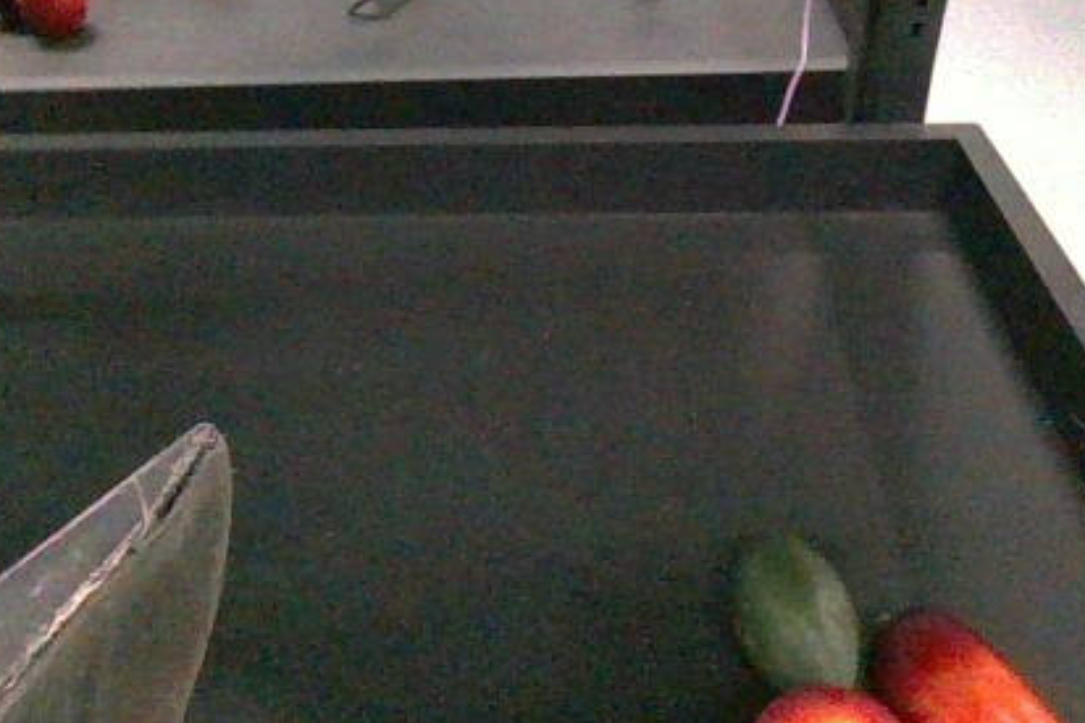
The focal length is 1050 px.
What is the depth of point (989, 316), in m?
0.757
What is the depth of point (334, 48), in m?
1.168
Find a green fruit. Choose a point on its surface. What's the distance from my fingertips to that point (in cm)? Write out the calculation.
Where the fingertips would meet: at (655, 471), depth: about 10.0 cm
Green fruit: at (797, 624), depth: about 49.7 cm
Ahead = object depth - fingertip depth = 49.7 - 10.0 = 39.7 cm
Right of the fingertips: about 9.9 cm
Down from the fingertips: about 16.2 cm
Straight-line distance = sqrt(ahead^2 + right^2 + down^2) = sqrt(39.7^2 + 9.9^2 + 16.2^2) = 44.0 cm
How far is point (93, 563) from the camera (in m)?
0.077
